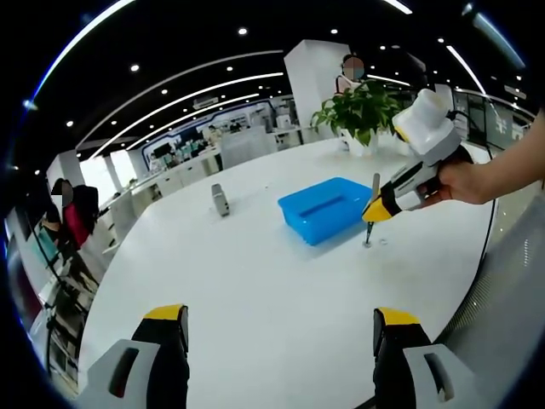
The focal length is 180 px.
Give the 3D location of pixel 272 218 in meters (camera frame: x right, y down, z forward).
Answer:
(-0.022, -0.004, 0.425)

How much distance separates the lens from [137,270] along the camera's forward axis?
1.192 feet

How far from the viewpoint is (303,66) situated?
2327 mm

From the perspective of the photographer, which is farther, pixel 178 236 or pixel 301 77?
pixel 301 77

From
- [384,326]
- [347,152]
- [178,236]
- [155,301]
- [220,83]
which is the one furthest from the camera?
[220,83]

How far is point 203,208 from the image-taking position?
0.59 meters

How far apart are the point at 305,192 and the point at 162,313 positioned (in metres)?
0.35

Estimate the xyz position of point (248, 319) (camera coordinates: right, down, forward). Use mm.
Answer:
(-47, 135, 217)

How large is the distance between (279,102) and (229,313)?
5.52 m

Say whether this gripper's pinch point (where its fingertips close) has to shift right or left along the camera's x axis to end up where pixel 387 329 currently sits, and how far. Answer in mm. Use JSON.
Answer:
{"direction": "right", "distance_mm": 51}

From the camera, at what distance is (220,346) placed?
18.5 centimetres

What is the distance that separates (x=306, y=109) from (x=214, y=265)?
352.9cm

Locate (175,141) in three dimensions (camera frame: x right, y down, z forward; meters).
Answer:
(-3.182, -2.345, 4.318)

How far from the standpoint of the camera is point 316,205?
0.41 metres

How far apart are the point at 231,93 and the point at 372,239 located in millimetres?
5559

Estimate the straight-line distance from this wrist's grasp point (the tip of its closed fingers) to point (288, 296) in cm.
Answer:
13.2

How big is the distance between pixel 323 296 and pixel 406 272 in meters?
0.13

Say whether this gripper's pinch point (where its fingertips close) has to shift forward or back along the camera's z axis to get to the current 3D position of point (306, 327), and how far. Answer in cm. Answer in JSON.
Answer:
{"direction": "forward", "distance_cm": 7.6}

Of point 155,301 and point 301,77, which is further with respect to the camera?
point 301,77

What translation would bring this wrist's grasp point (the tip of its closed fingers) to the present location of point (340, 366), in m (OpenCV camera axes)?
(0.058, 0.098, 0.022)

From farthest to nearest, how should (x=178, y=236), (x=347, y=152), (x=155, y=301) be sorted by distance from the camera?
1. (x=347, y=152)
2. (x=178, y=236)
3. (x=155, y=301)

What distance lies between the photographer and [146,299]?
0.27 meters

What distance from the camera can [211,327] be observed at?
8.32 inches

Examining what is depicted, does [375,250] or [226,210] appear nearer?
[375,250]

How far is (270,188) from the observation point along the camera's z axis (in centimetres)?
58.5

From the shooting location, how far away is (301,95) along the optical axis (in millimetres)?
2900

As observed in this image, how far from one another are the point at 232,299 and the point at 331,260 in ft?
0.55
